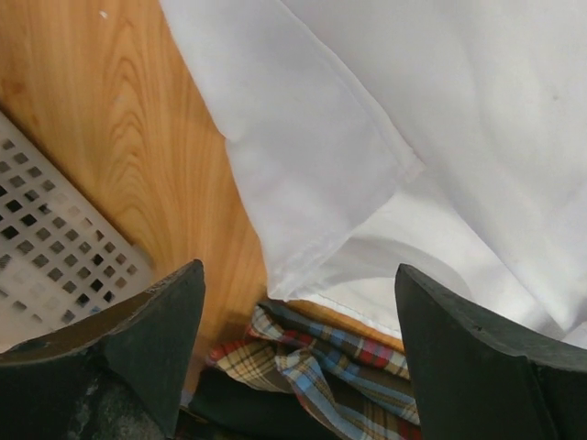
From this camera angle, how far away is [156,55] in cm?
18.7

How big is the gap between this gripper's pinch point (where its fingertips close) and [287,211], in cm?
5.1

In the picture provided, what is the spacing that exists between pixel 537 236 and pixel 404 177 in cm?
6.0

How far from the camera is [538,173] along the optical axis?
147mm

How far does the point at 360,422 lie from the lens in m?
0.226

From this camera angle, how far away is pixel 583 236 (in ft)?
0.497

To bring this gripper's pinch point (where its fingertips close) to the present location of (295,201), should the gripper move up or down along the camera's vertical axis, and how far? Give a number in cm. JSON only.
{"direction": "up", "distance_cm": 2.8}

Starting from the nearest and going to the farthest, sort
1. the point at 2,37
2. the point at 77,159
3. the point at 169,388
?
the point at 169,388 < the point at 2,37 < the point at 77,159

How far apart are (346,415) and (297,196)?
130 millimetres

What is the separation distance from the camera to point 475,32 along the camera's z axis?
13.0cm

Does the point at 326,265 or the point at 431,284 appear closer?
the point at 431,284

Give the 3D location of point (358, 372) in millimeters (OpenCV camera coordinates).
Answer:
(40, 93, 240)

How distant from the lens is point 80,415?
6.5cm

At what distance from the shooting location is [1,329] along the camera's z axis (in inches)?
7.40

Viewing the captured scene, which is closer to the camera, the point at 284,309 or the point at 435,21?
the point at 435,21

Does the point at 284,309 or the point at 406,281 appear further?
the point at 284,309

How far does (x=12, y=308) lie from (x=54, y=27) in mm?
142

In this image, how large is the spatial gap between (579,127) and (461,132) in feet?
0.125

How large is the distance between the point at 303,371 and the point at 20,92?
0.770 feet

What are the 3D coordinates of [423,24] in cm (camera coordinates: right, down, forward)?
(4.5, -6.8, 13.5)

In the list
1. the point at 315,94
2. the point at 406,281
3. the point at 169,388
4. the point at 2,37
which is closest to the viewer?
the point at 169,388

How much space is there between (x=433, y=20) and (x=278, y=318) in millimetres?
187

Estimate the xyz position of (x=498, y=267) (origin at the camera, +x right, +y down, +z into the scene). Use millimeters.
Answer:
(94, 22, 179)

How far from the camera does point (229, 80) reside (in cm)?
16.9

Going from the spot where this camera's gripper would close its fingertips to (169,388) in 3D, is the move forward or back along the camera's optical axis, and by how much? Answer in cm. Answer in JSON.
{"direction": "back", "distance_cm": 4.0}

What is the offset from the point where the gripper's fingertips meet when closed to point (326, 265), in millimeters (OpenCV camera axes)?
(16, 6, 70)

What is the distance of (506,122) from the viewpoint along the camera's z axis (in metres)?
0.142
